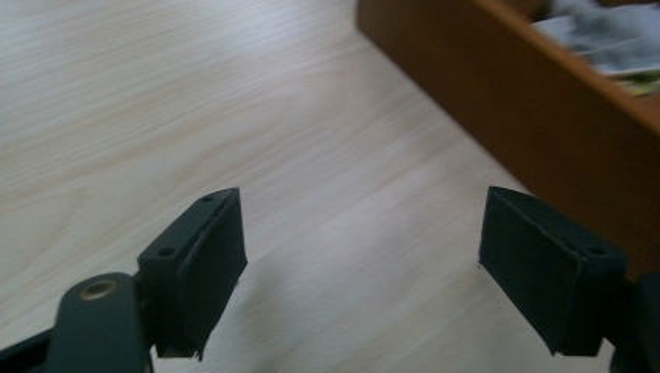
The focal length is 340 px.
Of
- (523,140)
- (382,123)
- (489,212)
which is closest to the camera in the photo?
(489,212)

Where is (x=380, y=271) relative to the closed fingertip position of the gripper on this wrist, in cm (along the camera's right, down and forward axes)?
(0.9, 2.4, 1.4)

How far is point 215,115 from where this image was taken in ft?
0.525

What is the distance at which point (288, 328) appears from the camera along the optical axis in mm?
118

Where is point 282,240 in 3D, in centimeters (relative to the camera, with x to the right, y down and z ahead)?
(-1.9, 2.1, 13.2)

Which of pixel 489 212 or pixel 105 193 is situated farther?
pixel 105 193

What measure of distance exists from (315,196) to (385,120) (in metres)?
0.052

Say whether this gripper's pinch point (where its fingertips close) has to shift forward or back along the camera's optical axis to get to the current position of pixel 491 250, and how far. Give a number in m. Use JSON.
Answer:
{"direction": "back", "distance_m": 0.021}

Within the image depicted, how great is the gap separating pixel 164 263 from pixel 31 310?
0.098 metres

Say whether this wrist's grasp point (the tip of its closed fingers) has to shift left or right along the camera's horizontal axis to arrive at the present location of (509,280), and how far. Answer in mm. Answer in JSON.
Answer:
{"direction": "right", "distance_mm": 36}

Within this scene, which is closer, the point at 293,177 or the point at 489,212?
the point at 489,212

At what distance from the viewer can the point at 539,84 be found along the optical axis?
112 millimetres

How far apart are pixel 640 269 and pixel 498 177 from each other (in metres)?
0.055

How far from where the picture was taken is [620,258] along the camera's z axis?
0.062 metres

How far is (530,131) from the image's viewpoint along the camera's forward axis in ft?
0.409

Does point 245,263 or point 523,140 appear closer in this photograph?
point 245,263

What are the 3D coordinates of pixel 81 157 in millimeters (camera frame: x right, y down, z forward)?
(-110, -13, 148)

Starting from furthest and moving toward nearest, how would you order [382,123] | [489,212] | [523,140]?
[382,123] → [523,140] → [489,212]

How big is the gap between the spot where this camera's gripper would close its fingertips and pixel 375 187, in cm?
3.2

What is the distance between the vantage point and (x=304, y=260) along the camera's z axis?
5.07 inches

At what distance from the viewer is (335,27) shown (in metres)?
0.191

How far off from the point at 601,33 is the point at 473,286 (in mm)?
102

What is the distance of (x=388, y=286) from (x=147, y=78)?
0.505ft

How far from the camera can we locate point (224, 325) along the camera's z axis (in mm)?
118

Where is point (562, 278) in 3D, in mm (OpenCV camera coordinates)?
(46, 18, 67)

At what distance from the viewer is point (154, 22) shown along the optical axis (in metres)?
0.191

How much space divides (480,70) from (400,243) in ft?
0.243
